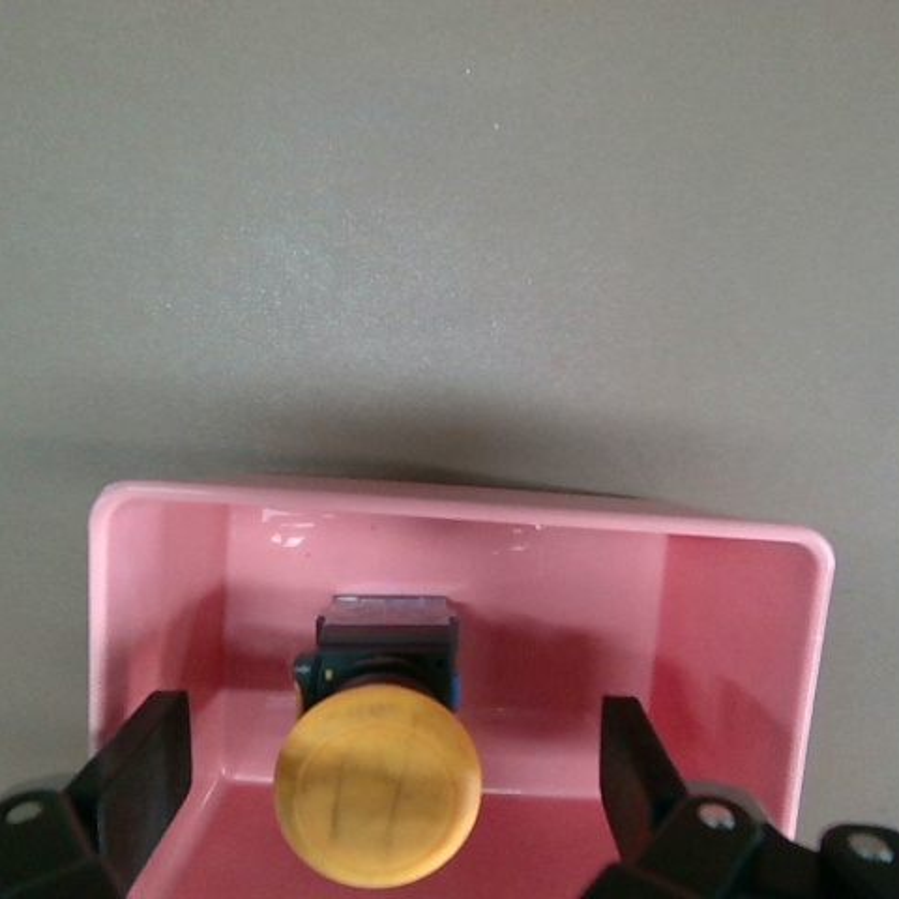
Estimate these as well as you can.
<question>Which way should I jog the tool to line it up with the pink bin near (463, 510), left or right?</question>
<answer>right</answer>
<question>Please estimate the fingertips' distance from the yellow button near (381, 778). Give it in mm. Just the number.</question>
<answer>33</answer>
